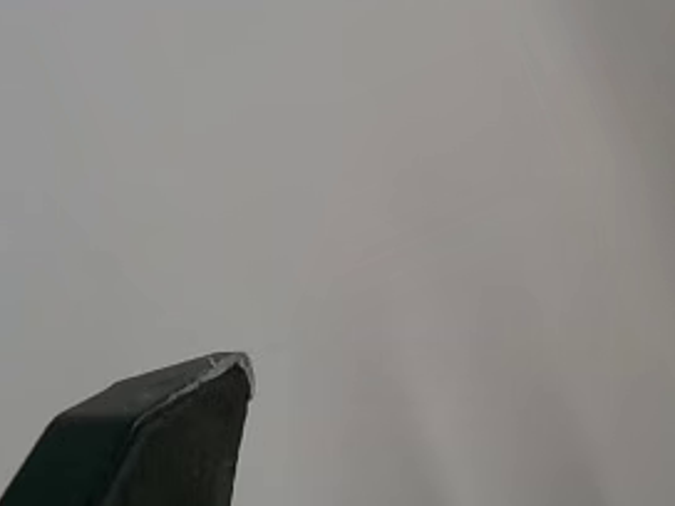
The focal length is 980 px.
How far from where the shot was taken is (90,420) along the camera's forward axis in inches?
3.12

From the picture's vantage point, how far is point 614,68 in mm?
201

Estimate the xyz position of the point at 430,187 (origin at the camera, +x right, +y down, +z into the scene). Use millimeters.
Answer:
(19, -13, 197)

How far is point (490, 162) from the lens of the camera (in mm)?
196

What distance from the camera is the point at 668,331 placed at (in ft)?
0.561

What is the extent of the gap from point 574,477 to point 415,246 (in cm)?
5.5

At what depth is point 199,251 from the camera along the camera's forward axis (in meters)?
0.201

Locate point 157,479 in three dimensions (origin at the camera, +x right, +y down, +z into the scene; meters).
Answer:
(-0.013, 0.017, 0.077)

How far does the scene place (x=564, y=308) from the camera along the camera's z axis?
178 millimetres

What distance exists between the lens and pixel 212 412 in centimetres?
9.2

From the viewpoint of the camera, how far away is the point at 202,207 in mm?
206

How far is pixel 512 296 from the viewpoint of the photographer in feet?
0.595

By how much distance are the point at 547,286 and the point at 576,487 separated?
0.039 m

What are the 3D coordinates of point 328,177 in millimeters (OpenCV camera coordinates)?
(-1, -15, 203)
